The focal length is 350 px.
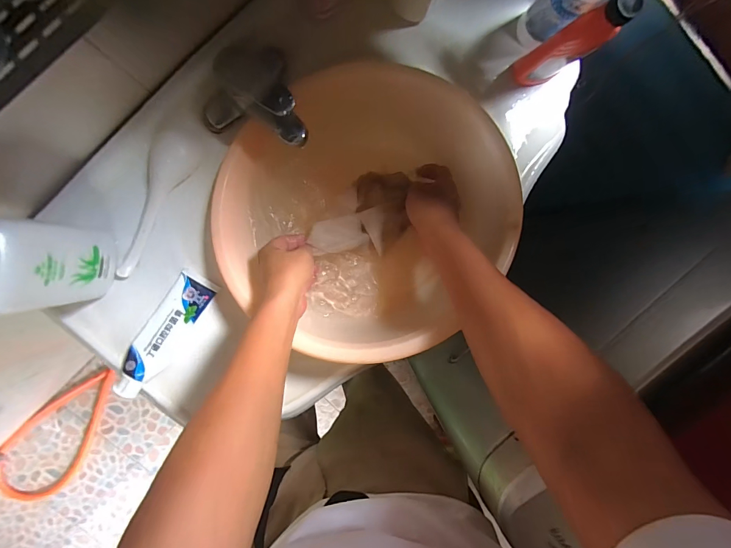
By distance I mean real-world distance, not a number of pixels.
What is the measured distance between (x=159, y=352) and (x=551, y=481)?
18.17 inches

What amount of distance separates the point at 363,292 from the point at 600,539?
1.189 ft

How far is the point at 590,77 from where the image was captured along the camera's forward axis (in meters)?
0.53

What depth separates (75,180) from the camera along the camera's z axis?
435mm

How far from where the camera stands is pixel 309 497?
19.39 inches

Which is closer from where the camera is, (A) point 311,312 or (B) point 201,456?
(B) point 201,456

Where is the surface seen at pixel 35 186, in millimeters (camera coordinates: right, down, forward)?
(-379, -101, 404)

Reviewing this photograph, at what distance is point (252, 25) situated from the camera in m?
0.43

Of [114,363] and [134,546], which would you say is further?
[114,363]

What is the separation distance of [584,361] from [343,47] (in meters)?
0.46

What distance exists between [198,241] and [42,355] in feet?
3.00

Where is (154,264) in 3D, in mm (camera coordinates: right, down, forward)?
(-279, -13, 467)

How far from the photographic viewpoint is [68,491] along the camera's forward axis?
4.122 feet

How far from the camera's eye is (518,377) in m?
0.29

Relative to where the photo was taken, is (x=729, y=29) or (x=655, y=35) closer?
(x=729, y=29)

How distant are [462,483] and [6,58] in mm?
574

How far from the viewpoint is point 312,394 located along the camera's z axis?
0.52m

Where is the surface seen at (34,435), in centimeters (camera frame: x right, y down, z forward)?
(-112.6, 55.0, 120.0)

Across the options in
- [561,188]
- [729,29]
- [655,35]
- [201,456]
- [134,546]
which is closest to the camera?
[134,546]

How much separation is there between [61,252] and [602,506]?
0.51 m

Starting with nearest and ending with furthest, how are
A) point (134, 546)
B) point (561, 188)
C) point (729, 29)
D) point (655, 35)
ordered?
point (134, 546) < point (729, 29) < point (655, 35) < point (561, 188)

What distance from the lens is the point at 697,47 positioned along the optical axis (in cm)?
43.3

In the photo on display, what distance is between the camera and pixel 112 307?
18.60 inches
